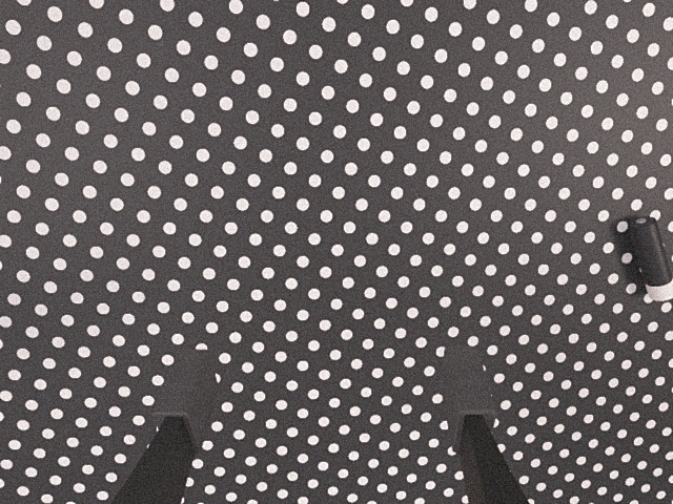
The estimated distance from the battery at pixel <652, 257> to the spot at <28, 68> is 34.5 cm.
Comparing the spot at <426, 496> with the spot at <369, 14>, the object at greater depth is the spot at <426, 496>.
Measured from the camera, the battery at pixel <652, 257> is 28.1 cm away.
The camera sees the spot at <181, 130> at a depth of 25.0 cm.
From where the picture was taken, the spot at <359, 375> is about 29.8 cm away.
